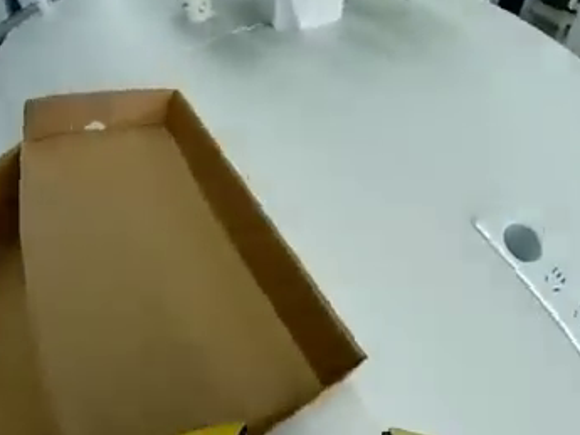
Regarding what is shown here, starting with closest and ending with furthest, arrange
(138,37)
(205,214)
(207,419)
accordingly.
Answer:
(207,419) → (205,214) → (138,37)

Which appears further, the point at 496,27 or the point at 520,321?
the point at 496,27

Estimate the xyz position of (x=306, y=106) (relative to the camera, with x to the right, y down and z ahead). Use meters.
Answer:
(0.017, -0.122, 0.378)

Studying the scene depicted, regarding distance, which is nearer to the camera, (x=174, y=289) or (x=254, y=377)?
(x=254, y=377)

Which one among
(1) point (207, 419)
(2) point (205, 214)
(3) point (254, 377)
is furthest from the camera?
(2) point (205, 214)

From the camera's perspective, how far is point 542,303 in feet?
0.765

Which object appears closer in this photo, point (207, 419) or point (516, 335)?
point (207, 419)

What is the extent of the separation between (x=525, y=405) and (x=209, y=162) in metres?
0.307

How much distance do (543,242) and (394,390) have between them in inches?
7.84

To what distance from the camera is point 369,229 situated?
282mm

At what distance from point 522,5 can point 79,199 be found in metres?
3.960

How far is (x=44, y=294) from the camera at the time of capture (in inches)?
6.59

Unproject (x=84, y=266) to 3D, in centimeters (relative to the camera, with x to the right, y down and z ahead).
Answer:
(-12.8, 2.6, 19.4)

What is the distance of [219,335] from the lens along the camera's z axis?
0.202 metres

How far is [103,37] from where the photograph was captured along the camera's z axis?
57.8 cm

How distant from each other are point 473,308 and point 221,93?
351 mm

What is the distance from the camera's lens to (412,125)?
0.357 meters

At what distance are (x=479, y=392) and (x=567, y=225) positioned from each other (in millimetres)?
202

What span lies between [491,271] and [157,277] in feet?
0.826

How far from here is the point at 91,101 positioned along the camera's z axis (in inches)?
10.99

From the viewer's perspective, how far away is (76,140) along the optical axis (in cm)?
27.6

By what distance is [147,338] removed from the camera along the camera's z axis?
0.589 feet

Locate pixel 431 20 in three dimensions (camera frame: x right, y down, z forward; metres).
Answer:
(0.246, -0.369, 0.542)
